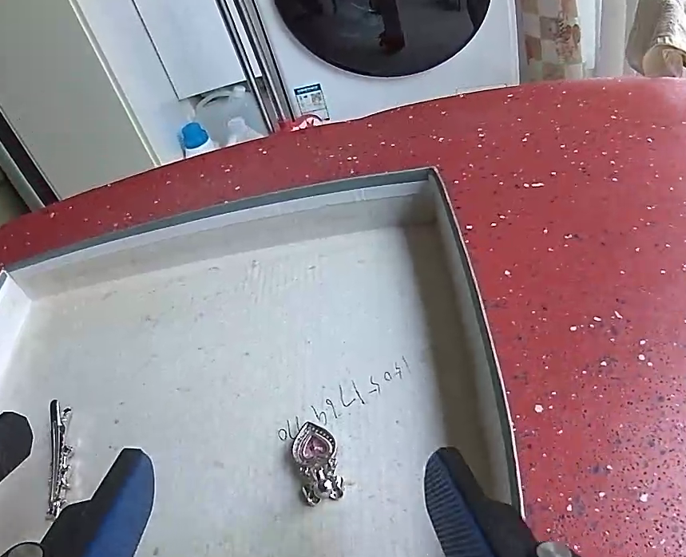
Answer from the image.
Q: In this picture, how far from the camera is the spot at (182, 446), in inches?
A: 8.0 inches
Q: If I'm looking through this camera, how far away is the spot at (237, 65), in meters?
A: 1.116 meters
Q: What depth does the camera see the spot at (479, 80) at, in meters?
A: 1.151 meters
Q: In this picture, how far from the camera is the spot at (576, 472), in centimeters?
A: 16.7 centimeters
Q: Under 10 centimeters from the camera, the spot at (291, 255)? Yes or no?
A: no
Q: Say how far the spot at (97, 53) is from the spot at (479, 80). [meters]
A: 0.885 meters
